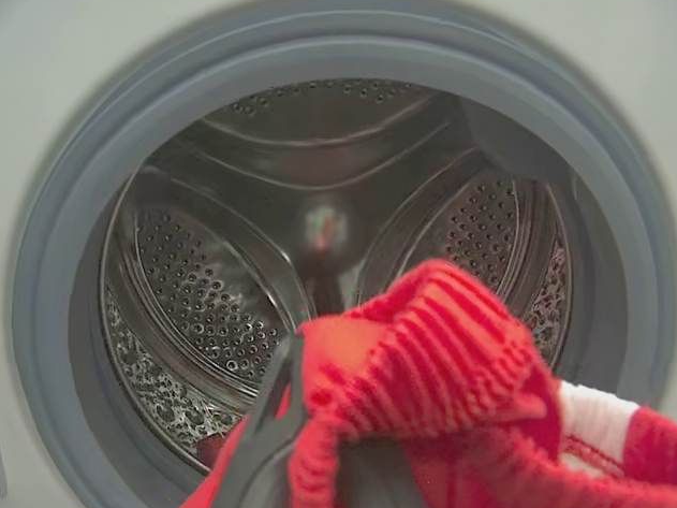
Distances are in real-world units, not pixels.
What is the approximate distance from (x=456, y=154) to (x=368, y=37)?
288 millimetres

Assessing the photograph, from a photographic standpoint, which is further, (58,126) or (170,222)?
(170,222)

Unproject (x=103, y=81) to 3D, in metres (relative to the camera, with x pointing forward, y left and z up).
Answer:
(0.204, 0.095, 0.069)

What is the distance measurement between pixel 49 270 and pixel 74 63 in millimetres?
88

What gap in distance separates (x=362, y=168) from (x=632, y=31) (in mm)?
298

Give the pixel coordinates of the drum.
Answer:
(223,289)

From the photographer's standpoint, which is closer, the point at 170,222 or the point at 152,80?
the point at 152,80

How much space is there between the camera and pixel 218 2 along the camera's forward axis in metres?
0.200

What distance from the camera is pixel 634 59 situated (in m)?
0.211

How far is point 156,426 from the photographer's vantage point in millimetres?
320

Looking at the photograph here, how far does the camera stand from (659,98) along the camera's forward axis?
21.7cm

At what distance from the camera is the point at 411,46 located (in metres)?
0.205

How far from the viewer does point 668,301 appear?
9.56 inches

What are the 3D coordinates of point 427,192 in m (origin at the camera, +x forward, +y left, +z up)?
(0.495, -0.082, 0.055)

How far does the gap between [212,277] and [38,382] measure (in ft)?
1.037

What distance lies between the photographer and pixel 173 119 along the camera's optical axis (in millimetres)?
212

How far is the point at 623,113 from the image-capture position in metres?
0.217
